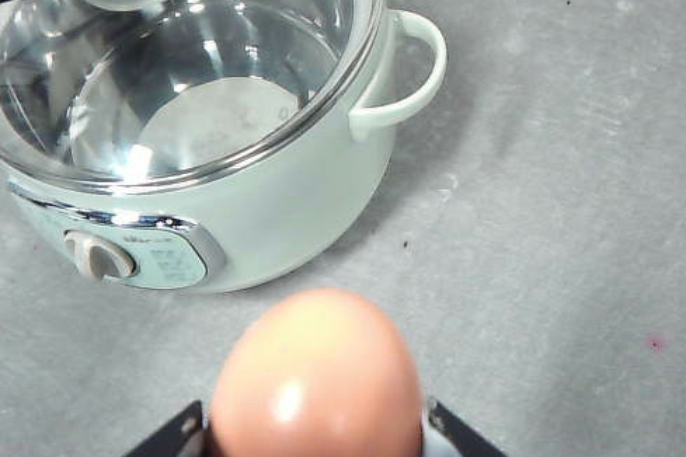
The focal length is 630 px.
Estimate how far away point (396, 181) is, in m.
0.443
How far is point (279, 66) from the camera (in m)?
0.458
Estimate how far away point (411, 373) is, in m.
0.123
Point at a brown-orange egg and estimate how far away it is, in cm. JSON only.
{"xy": [316, 397], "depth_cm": 10.9}
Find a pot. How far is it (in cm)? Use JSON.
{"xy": [277, 199], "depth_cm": 32.7}
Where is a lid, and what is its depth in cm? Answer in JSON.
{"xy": [178, 87], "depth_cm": 47.7}
